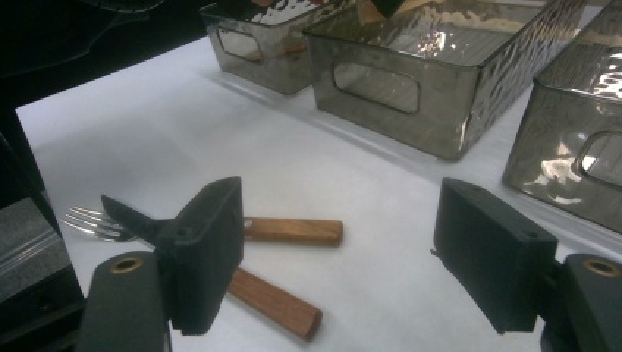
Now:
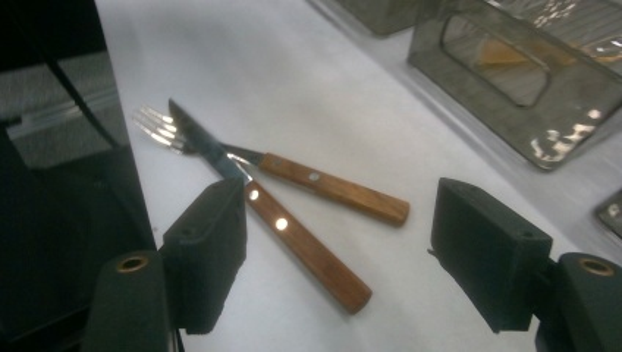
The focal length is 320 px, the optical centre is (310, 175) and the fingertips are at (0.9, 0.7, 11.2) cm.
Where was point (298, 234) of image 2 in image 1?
[241, 278]
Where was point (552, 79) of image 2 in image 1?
[420, 85]
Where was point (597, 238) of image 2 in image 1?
[514, 202]
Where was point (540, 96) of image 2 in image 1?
[419, 100]
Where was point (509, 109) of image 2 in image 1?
[405, 119]
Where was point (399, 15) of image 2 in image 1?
[300, 75]
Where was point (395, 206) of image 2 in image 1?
[328, 227]
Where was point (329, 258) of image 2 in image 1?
[274, 292]
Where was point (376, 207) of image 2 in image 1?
[310, 233]
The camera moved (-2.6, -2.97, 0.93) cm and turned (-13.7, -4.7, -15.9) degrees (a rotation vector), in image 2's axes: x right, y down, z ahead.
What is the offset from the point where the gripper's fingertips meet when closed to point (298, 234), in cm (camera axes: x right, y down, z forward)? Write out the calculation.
Same point in image 1: (241, 278)
Lens distortion: small
With the camera's turn undone = (241, 278) rotated by (13.7, 4.7, 15.9) degrees = (256, 180)
Shift in y = 180 - 234 = -54 px
Pixels from centre = 180 - 175 = 5 px
Depth = (focal length * move down - pixels from centre * move ahead) / shift = (320 * (-2.97) - 5 * 0.93) / (-54) = (-950.4 - 4.65) / (-54) = -955.05 / (-54) = 17.7 cm
Right of the camera = (x - centre x) * depth / focal length = (298 - 310) * 17.7 / 320 = -0.7 cm
Down from the camera = (y - centre y) * depth / focal length = (234 - 175) * 17.7 / 320 = 3.3 cm
Offset = (right, down, depth) - fingertips = (-0.7, 3.3, 17.7) - (0.9, 0.7, 11.2) = (-1.6, 2.6, 6.5) cm
Between the fingers? no
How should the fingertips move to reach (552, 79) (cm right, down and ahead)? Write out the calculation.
Same point in image 1: (420, 85)
Lens distortion: small
With the camera's turn undone = (420, 85) rotated by (13.7, 4.7, 15.9) degrees = (497, 34)
Shift in x = 497 - 552 = -55 px
Pixels from centre = 497 - 310 = 187 px
Depth = (focal length * move right - pixels from centre * move ahead) / shift = (320 * (-2.6) - 187 * 0.93) / (-55) = (-832 - 173.91) / (-55) = -1005.91 / (-55) = 18.3 cm
Right of the camera ~ 14.0 cm
Down from the camera ~ -5.6 cm
Offset = (right, down, depth) - fingertips = (14.0, -5.6, 18.3) - (0.9, 0.7, 11.2) = (13.1, -6.3, 7.1) cm
Between the fingers? no
